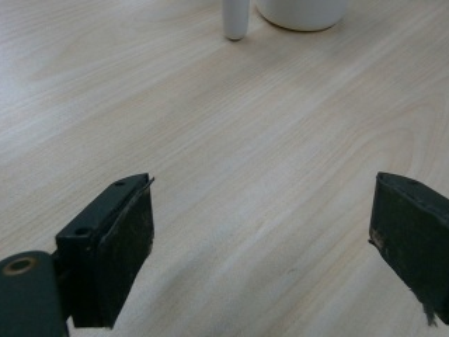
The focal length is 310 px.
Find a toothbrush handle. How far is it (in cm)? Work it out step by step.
Location: (237, 24)
Edges: (223, 20), (247, 20)
Span in the image = 247 - 223 = 24 px
Actual span: about 1.6 cm
Distance from the camera = focal length * actual span / span in the image = 310 * 1.6 / 24 = 20.7 cm
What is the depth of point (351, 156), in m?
0.16
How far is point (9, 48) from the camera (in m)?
0.20
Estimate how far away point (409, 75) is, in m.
0.20
